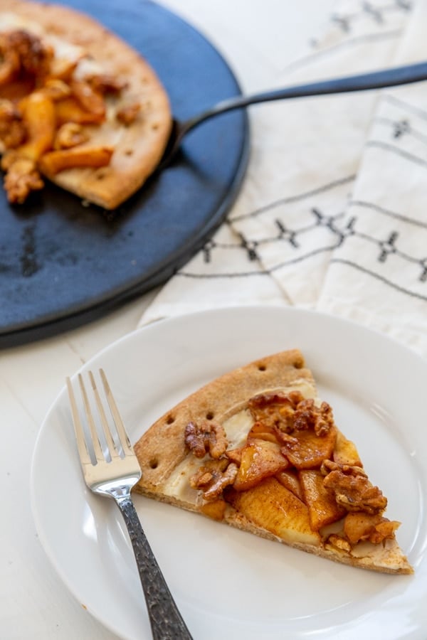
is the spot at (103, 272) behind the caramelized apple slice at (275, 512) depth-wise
Yes

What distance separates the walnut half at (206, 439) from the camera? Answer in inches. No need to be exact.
20in

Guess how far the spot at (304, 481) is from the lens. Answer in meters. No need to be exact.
0.48m

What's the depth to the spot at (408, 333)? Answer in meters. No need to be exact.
0.57m

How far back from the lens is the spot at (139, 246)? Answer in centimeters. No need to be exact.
60cm

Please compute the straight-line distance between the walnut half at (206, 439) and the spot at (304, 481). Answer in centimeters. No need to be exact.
5cm

